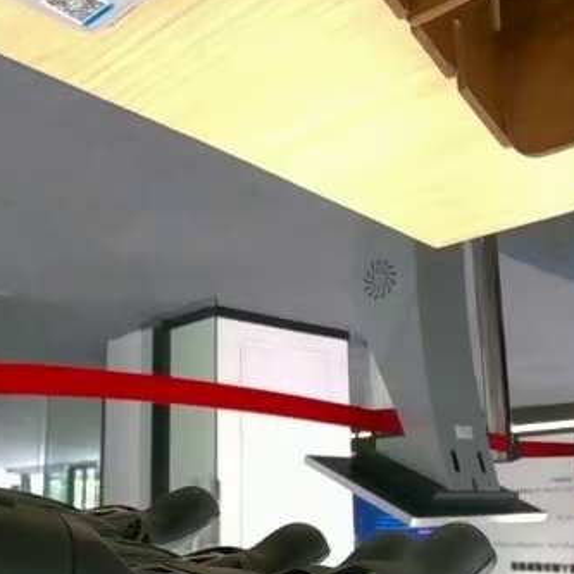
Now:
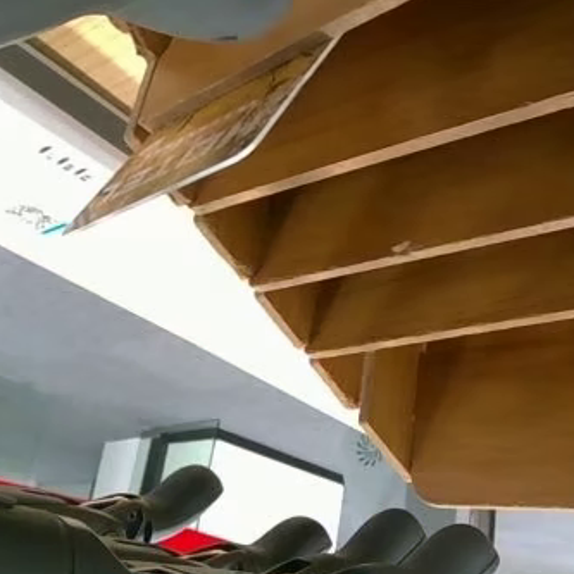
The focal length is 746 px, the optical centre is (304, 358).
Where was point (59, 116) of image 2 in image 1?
out of view
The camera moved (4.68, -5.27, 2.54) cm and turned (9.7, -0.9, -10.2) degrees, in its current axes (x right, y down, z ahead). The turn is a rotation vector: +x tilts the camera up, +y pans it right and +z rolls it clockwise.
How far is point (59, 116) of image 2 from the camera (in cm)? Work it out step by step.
Same point in image 1: out of view, so can't triangulate
Depth ≈ 26.4 cm
